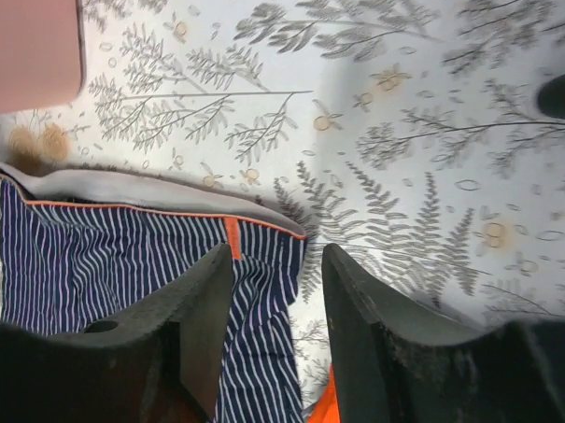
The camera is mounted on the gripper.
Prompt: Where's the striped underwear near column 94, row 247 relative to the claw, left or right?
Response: Left.

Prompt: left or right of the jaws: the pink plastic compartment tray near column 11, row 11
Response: Hmm, left.

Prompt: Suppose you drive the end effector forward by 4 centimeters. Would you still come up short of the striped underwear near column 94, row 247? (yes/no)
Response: yes

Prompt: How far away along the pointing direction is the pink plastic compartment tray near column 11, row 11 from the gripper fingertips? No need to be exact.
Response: The pink plastic compartment tray near column 11, row 11: 6 inches.

